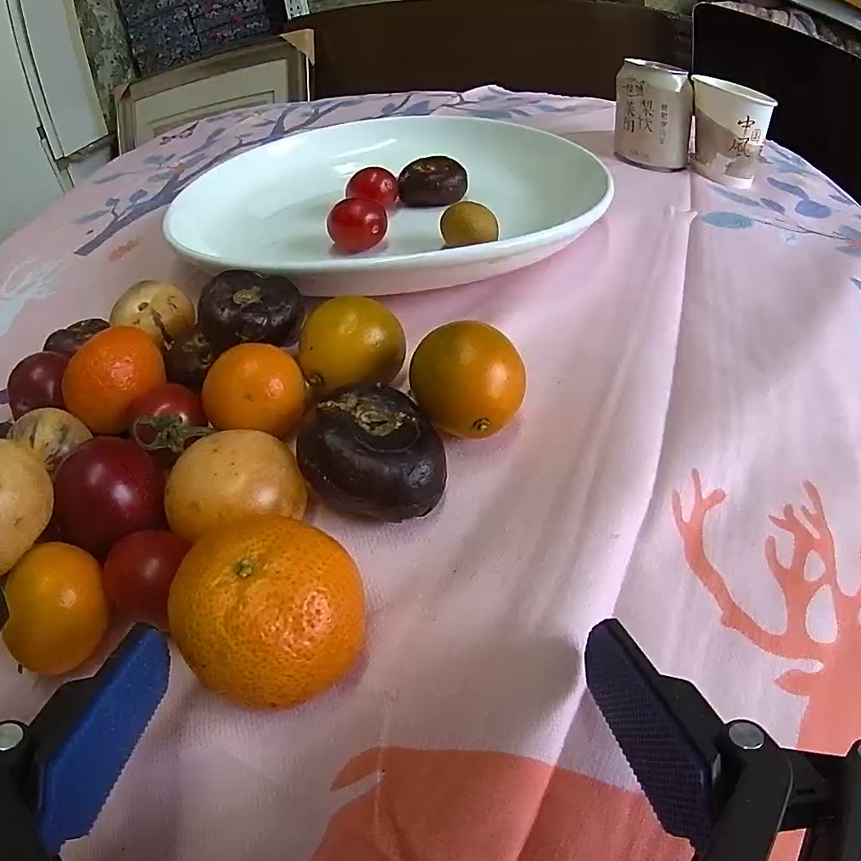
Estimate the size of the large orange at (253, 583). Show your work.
Actual span ≈ 4.4 cm
Opposite edges: (218, 525), (319, 693)
Span in pixels = √((319 − 218)² + (693 − 525)²) = 196 px
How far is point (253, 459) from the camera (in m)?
0.14
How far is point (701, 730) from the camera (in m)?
0.07
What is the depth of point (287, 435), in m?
0.18
